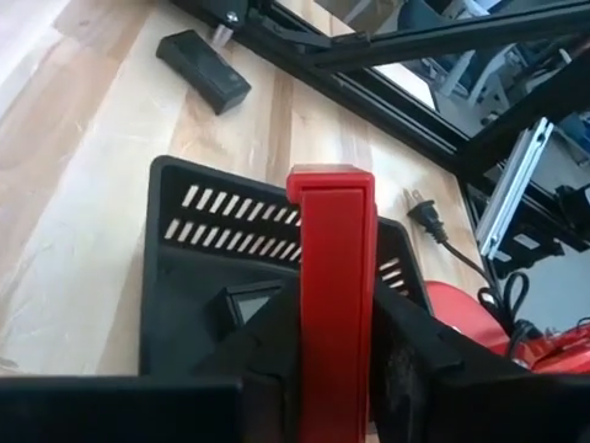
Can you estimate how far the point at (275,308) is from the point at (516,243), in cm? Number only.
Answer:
57.0
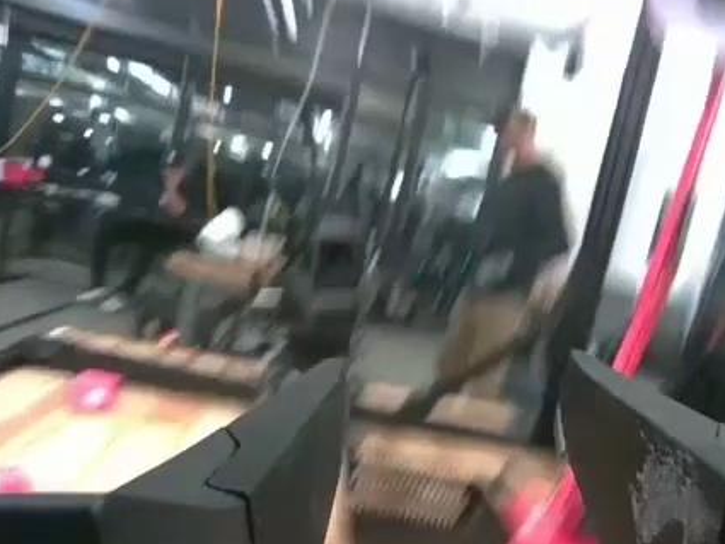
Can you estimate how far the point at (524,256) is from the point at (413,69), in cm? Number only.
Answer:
238.7
